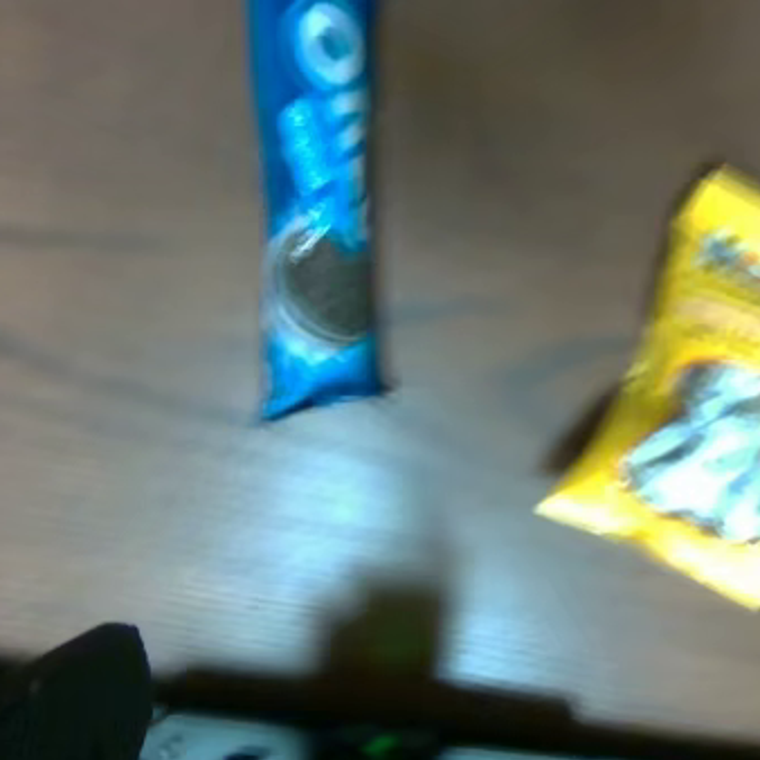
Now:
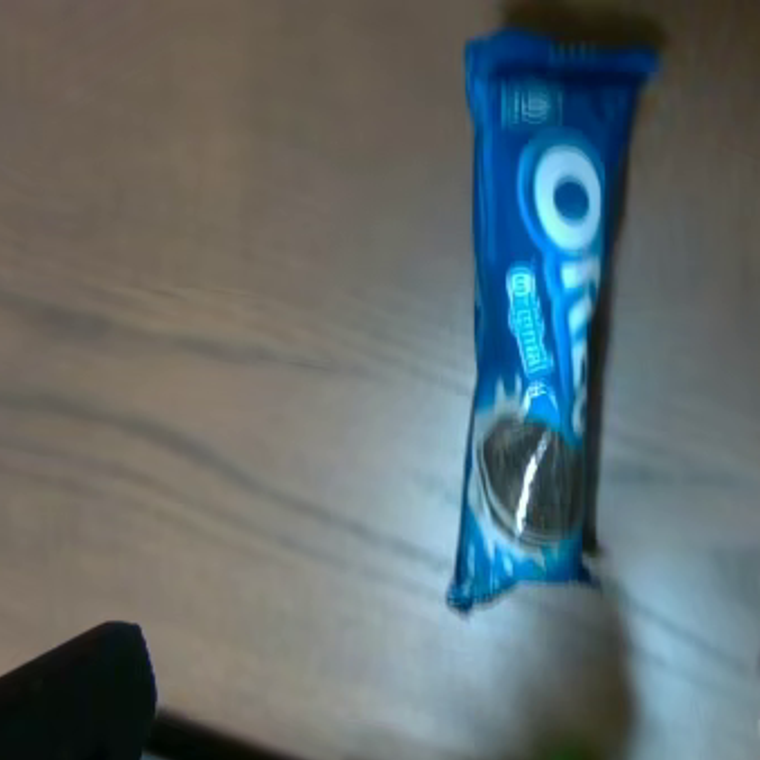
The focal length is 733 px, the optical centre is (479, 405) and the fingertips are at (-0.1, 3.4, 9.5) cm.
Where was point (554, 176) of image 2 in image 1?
[318, 24]
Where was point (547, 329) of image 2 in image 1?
[321, 150]
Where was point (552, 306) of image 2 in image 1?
[323, 130]
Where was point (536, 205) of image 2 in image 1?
[303, 49]
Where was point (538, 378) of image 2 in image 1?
[319, 196]
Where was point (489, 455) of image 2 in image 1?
[285, 268]
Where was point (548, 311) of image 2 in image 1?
[320, 134]
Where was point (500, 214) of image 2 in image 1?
[272, 61]
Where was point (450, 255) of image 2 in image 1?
[235, 130]
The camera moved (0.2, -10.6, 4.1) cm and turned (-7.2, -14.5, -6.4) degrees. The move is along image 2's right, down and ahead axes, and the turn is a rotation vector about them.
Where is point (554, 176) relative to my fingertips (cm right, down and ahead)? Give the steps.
Match in image 1: (318, 24)
Lens distortion: small
Without the rotation = (318, 24) rotated by (7.2, 14.5, 6.4) degrees = (552, -101)
Parallax in y = -101 − 176 = -277 px
Pixels from centre = -101 − 405 = -506 px
Depth = (focal length × move down − pixels from centre × move ahead) ÷ parallax = (733 × (-10.6) − (-506) × 4.1) ÷ (-277) = (-7769.8 − (-2074.6)) ÷ (-277) = -5695.2 ÷ (-277) = 20.6 cm
Right of the camera = (x − centre x) × depth ÷ focal length = (554 − 479) × 20.6 ÷ 733 = 2.1 cm
Down from the camera = (y − centre y) × depth ÷ focal length = (176 − 405) × 20.6 ÷ 733 = -6.4 cm
Offset = (right, down, depth) − fingertips = (2.1, -6.4, 20.6) − (-0.1, 3.4, 9.5) = (2.2, -9.8, 11.1) cm
Would the fingertips close on that exact spot? no
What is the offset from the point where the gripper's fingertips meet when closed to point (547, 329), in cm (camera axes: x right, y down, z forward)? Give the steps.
Match in image 1: (321, 150)
Lens distortion: small
Without the rotation = (321, 150) rotated by (7.2, 14.5, 6.4) degrees = (541, 40)
Parallax in y = 40 − 329 = -289 px
Pixels from centre = 40 − 405 = -365 px
Depth = (focal length × move down − pixels from centre × move ahead) ÷ parallax = (733 × (-10.6) − (-365) × 4.1) ÷ (-289) = (-7769.8 − (-1496.5)) ÷ (-289) = -6273.3 ÷ (-289) = 21.7 cm
Right of the camera = (x − centre x) × depth ÷ focal length = (547 − 479) × 21.7 ÷ 733 = 2.0 cm
Down from the camera = (y − centre y) × depth ÷ focal length = (329 − 405) × 21.7 ÷ 733 = -2.2 cm
Offset = (right, down, depth) − fingertips = (2.0, -2.2, 21.7) − (-0.1, 3.4, 9.5) = (2.1, -5.6, 12.2) cm
Would the fingertips close on that exact spot? no
